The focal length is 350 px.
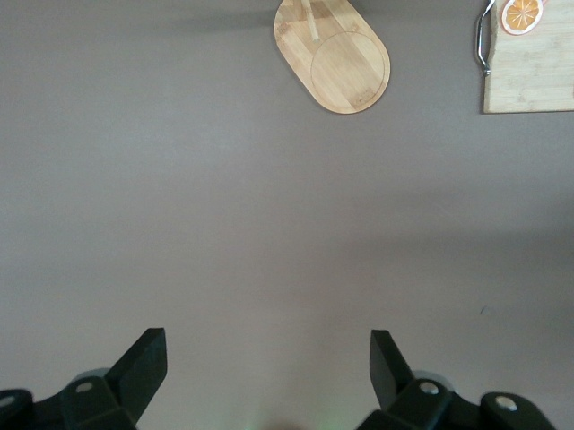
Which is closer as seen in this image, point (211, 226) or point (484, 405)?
point (484, 405)

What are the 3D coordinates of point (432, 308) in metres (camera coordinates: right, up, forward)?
(0.265, -0.167, 0.643)

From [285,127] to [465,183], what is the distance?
327 millimetres

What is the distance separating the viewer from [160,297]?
0.66 metres

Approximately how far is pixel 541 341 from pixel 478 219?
270mm

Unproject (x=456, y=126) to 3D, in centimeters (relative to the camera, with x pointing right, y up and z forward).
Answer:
(28.1, 15.6, 58.5)

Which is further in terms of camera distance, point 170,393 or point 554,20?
point 170,393

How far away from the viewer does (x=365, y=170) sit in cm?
60.5

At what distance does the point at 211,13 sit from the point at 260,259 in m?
0.43

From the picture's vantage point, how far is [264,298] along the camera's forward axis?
65.5 centimetres

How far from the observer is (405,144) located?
1.950ft

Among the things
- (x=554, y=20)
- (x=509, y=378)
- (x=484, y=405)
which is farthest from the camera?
(x=509, y=378)

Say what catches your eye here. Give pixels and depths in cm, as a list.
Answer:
- mug tree (345, 63): 56.8 cm
- orange slice (522, 13): 53.4 cm
- cutting board (534, 75): 55.4 cm

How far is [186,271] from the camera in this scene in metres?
0.65

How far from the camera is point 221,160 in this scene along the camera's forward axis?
2.012 feet

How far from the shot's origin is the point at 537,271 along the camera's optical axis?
2.041 ft

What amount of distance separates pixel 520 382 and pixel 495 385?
0.154 feet

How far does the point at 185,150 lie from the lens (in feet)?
2.01
